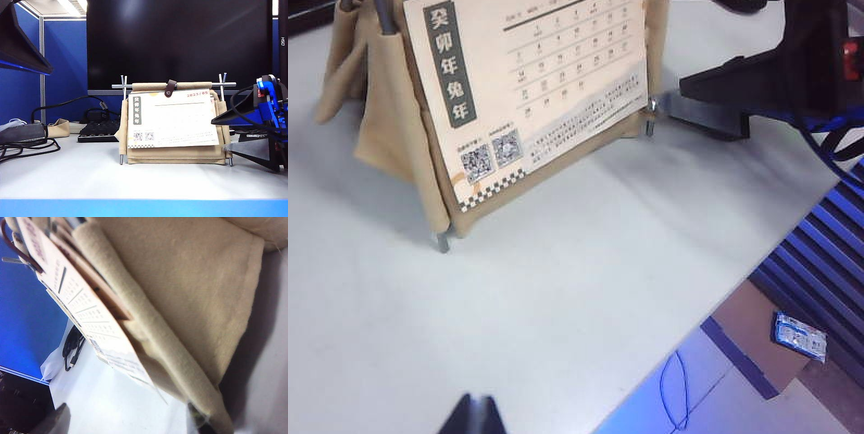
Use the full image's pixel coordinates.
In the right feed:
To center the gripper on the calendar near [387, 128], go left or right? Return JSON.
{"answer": "left"}
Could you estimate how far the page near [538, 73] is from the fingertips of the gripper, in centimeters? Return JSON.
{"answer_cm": 21.1}
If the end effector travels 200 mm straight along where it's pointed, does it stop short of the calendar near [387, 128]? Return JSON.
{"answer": false}
